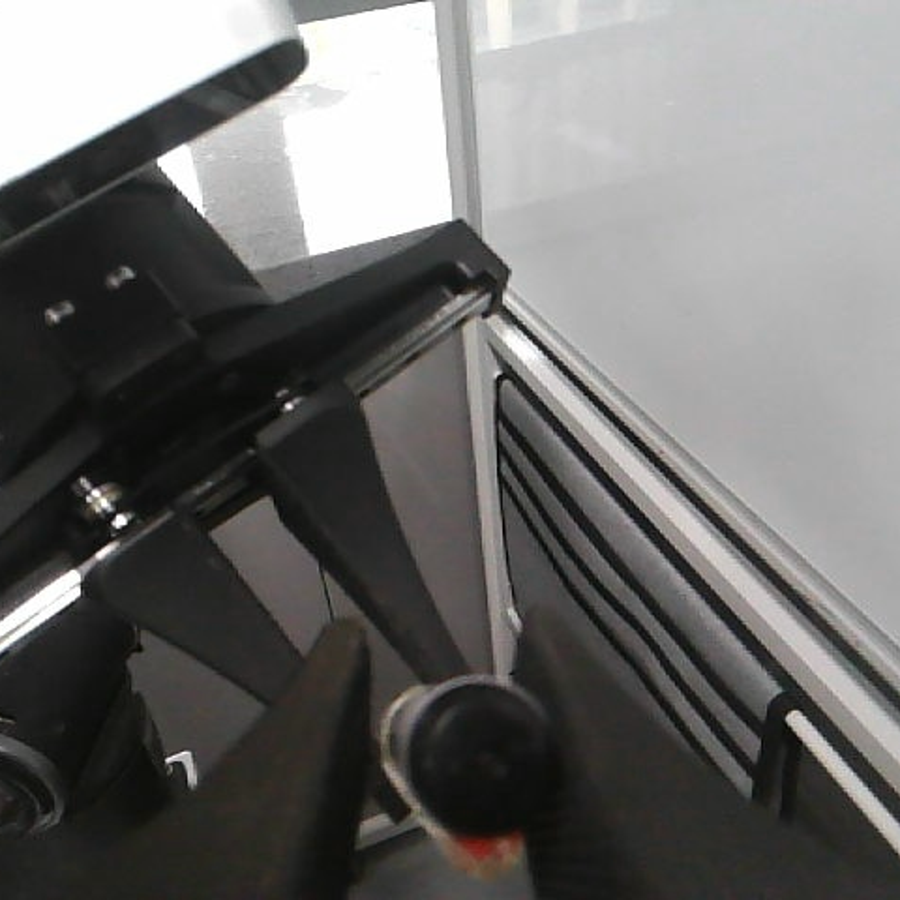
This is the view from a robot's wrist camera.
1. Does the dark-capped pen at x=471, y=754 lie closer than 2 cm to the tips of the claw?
No.
